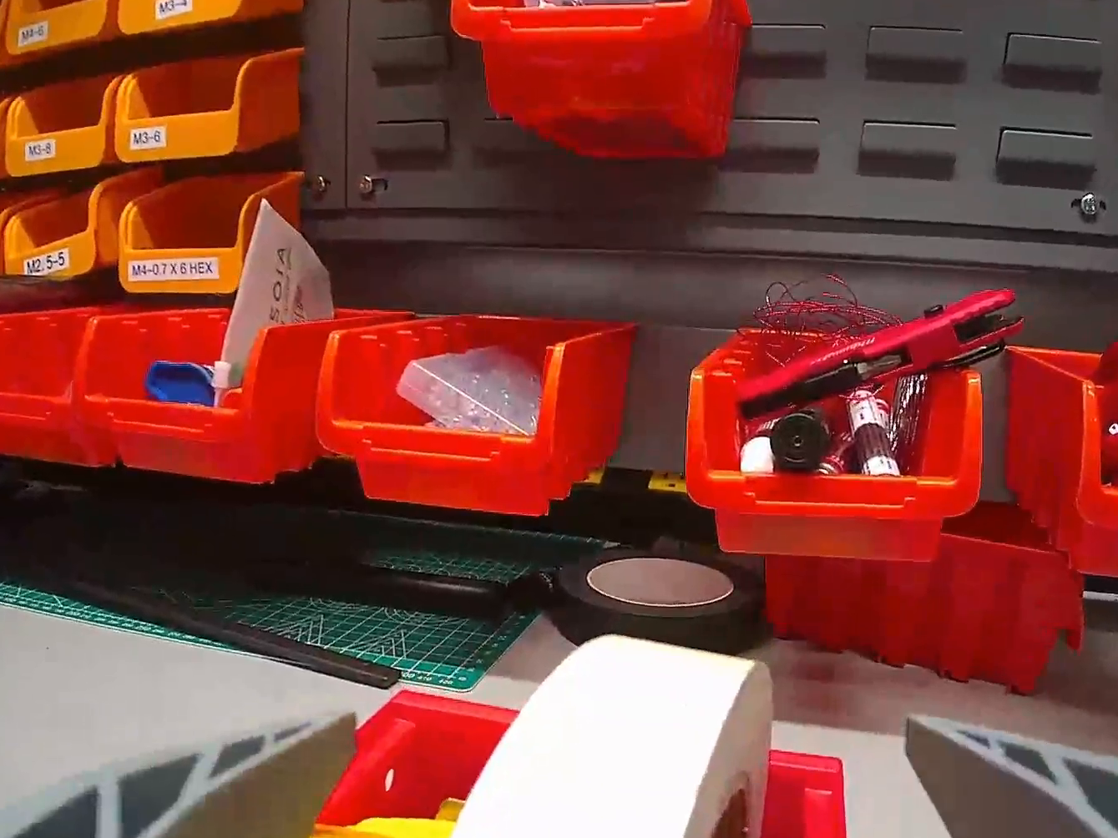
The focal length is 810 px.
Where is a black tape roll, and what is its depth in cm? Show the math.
Pixel: (686, 598)
Edge pixels: (552, 592), (762, 605)
Size in the image = √((762 − 552)² + (605 − 592)²) = 210 px
Actual size ≈ 10.8 cm
Depth = focal length × actual size / size in the image = 810 × 10.8 / 210 = 41.7 cm
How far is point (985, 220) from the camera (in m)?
0.422
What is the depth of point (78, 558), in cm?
48.0
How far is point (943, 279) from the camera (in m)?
0.442
